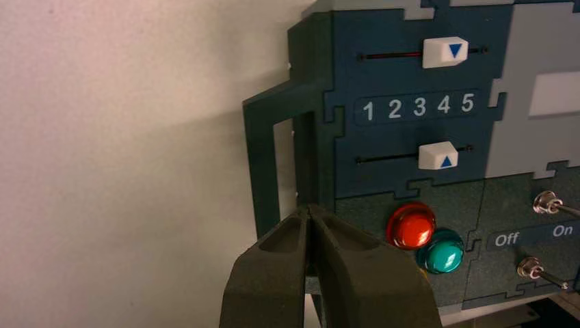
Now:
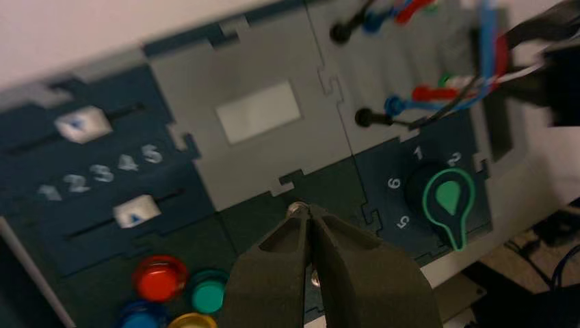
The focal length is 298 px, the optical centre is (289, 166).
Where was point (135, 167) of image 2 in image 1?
[447, 109]
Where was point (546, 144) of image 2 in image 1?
out of view
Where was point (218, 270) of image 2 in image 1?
[456, 234]
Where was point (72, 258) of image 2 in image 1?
[351, 183]
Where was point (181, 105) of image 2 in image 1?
[515, 61]
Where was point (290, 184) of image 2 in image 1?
[552, 172]
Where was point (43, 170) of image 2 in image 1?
[374, 84]
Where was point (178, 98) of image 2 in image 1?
[516, 53]
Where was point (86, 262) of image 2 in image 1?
[361, 190]
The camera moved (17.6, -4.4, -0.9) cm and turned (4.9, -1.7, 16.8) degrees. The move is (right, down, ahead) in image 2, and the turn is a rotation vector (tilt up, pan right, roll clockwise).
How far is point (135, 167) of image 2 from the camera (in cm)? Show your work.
In image 1: (447, 109)
Lens distortion: small
Corrected for the turn = (447, 109) rotated by (-4.9, 1.7, -16.8) degrees = (436, 90)
Disparity in x = 436 - 135 = 301 px
Pixels from centre = 436 - 289 = 147 px
Depth = (focal length * move right - pixels from centre * move ahead) / disparity = (298 * 17.6 - 147 * (-0.9)) / 301 = (5244.8 - (-132.3)) / 301 = 5377.1 / 301 = 17.9 cm
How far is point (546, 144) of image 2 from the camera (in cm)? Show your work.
In image 1: out of view, so can't triangulate
Depth: about 31.9 cm
